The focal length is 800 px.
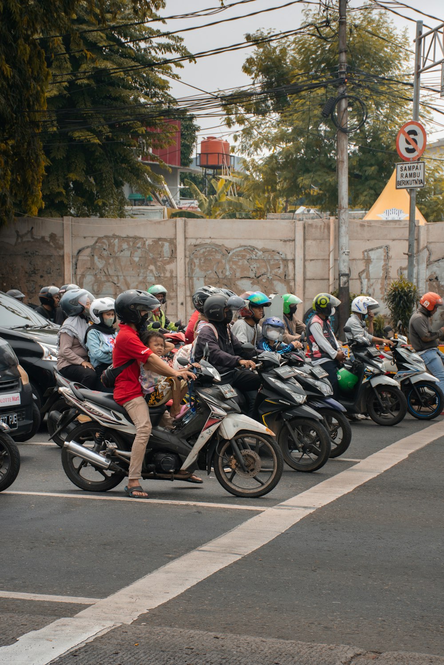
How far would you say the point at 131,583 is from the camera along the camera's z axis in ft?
15.8

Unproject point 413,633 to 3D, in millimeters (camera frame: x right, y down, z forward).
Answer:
(974, 1534, 4082)

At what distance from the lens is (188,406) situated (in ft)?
23.6

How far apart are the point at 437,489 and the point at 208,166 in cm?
5551

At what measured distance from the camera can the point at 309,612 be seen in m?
4.35

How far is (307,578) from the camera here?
4906 millimetres

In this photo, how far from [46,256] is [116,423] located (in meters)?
14.1

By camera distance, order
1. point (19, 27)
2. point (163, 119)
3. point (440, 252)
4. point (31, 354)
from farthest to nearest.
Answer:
point (163, 119)
point (440, 252)
point (19, 27)
point (31, 354)

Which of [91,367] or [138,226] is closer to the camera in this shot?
[91,367]

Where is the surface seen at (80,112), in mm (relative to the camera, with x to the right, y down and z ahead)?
(-3746, -5827, 21266)

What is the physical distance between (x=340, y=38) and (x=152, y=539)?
16.1 meters

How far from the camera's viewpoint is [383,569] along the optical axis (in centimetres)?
508

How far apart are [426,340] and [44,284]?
1137 cm

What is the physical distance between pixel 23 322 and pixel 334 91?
79.2 ft

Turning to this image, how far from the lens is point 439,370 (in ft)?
38.7

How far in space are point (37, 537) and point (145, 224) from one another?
14.7 m

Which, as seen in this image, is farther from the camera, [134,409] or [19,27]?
[19,27]

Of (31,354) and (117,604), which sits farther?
(31,354)

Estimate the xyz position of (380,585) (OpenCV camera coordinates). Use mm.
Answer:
(945, 1512, 4793)

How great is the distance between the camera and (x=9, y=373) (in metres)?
8.31

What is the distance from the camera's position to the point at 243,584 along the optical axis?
478cm

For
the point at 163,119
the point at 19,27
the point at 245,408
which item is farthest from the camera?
the point at 163,119

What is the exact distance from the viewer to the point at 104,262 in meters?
20.1
